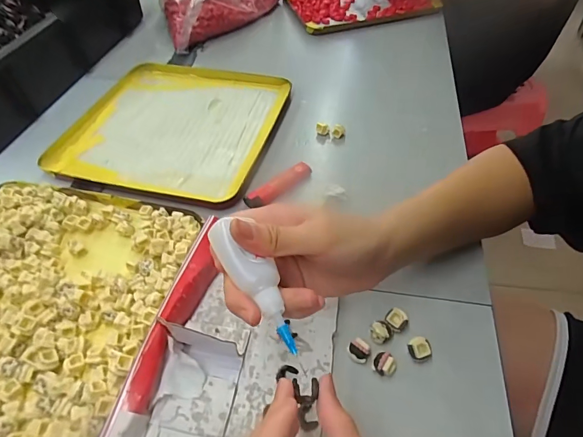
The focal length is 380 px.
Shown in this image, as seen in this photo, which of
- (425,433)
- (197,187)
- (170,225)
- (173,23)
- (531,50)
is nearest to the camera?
(425,433)

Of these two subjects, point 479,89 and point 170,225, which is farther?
point 479,89

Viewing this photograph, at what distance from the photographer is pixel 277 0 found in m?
0.70

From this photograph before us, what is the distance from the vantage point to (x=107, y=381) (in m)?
0.27

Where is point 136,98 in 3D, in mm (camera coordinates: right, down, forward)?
(-205, -158, 503)

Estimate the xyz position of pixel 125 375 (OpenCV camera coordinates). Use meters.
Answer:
(-0.117, 0.110, 0.268)

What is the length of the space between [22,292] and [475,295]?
14.83 inches

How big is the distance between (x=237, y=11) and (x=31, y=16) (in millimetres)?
296

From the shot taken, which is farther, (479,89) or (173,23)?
(479,89)

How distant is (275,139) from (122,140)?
18.3 cm

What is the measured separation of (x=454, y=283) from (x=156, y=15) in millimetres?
703

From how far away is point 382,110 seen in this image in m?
0.89

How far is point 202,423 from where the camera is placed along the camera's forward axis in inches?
10.06

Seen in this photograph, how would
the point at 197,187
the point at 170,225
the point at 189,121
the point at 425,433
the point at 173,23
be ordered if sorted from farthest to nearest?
the point at 173,23
the point at 189,121
the point at 197,187
the point at 170,225
the point at 425,433

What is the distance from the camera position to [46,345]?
28.1cm

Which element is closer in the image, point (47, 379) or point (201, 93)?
point (47, 379)

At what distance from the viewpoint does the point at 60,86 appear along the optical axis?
508 millimetres

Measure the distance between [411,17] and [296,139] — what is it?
35.8 centimetres

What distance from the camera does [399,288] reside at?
32.0cm

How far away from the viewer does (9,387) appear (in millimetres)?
269

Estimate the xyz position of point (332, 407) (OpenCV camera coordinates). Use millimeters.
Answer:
(22, 100, 202)

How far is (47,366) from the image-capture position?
277mm

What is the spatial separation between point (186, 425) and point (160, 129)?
0.34 metres
